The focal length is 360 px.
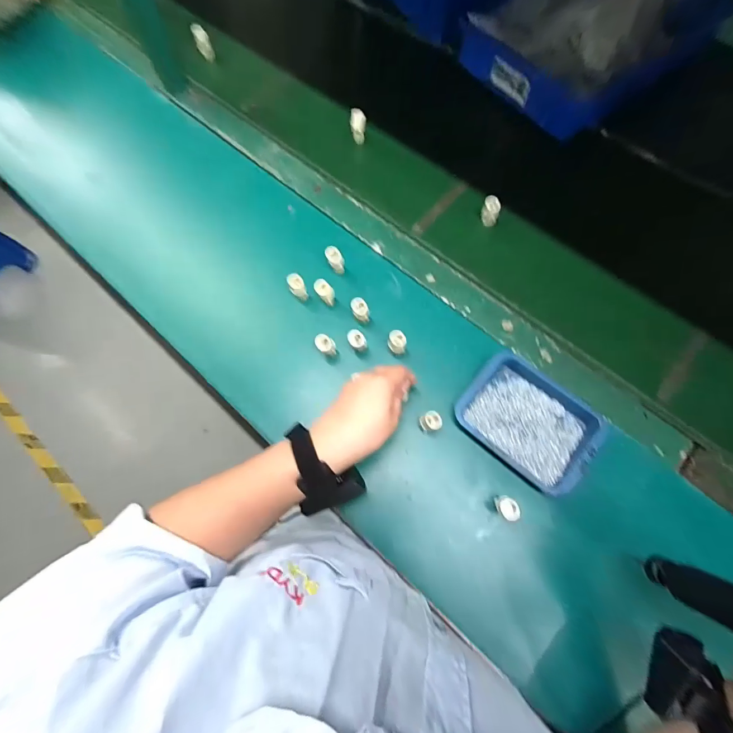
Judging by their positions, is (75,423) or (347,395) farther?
(75,423)

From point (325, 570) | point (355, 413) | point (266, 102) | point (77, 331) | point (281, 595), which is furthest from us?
point (77, 331)

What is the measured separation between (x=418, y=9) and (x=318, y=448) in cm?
80.7

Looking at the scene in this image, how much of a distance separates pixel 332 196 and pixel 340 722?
2.000 feet

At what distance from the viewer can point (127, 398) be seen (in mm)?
1887

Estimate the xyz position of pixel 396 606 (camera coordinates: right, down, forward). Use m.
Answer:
(0.023, 0.181, 0.272)

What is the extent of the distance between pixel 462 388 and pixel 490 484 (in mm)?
122

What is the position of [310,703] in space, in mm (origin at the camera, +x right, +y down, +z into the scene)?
(-28, 172, 185)

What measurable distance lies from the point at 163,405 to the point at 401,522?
0.957 metres

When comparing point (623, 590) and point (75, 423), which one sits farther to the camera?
point (75, 423)

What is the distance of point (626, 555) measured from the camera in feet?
1.270

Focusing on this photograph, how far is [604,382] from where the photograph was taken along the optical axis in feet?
1.582

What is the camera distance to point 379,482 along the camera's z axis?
45.3 centimetres

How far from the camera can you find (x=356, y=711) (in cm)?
19.2

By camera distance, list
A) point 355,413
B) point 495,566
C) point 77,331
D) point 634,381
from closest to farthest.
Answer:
point 355,413, point 495,566, point 634,381, point 77,331

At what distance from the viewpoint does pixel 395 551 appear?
0.431 meters

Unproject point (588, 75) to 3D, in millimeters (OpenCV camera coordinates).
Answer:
(346, -455, 564)

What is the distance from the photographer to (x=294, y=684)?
191 mm

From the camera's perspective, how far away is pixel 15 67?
0.786 m

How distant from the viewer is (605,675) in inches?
14.57

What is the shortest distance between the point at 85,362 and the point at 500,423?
1932mm

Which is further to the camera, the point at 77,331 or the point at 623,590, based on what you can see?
the point at 77,331

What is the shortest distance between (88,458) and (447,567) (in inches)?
78.51
